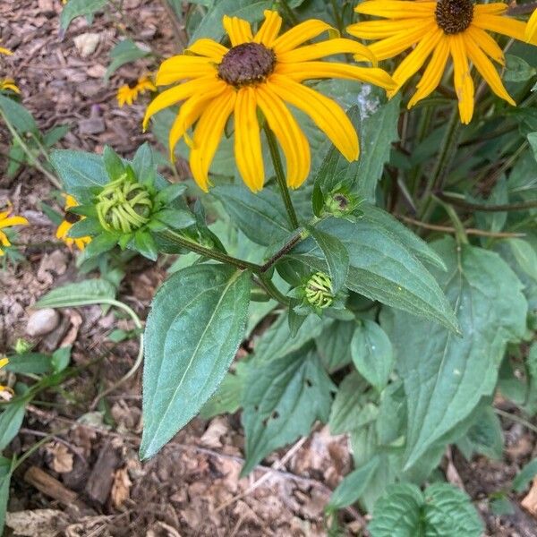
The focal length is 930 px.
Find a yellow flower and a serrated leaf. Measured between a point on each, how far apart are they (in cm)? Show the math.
Yellow flower: at (264, 89), depth: about 25.1 cm
Serrated leaf: at (449, 353), depth: about 34.5 cm
Offset across the image: about 10.5 cm
Depth offset = 34.5 - 25.1 = 9.4 cm
Total distance = sqrt(offset across the image^2 + depth offset^2) = sqrt(10.5^2 + 9.4^2) = 14.1 cm
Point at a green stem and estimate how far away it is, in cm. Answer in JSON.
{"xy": [442, 162], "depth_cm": 33.7}
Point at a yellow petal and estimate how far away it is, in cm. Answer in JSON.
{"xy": [336, 72], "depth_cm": 24.9}
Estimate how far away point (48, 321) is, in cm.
43.9
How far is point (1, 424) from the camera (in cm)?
37.7
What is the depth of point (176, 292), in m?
0.252
